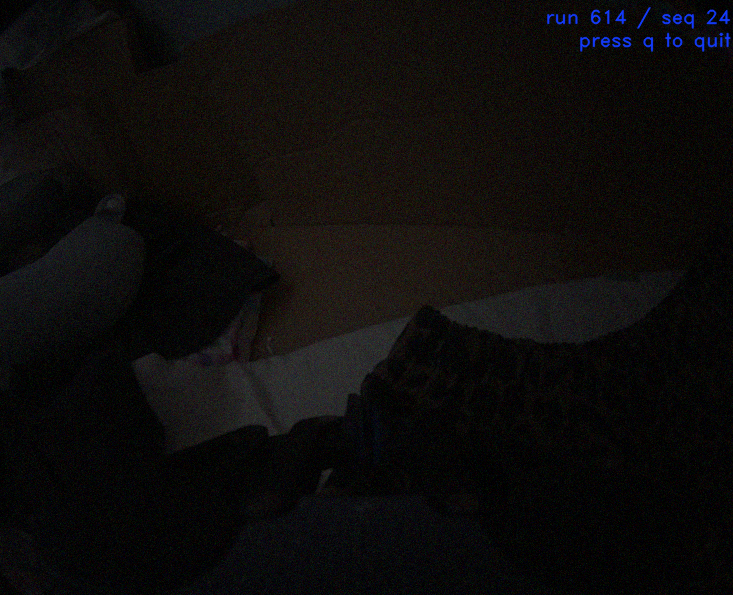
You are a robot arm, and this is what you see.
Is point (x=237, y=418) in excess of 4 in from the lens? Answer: yes
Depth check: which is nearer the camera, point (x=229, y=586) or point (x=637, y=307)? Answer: point (x=229, y=586)
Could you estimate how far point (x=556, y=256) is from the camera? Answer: 9.8 in
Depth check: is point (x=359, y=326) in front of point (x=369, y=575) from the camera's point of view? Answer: no
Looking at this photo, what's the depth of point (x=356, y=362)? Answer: 8.6 in
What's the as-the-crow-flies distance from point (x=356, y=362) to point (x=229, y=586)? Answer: 7.3 in
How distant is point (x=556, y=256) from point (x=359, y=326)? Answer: 6.9 in
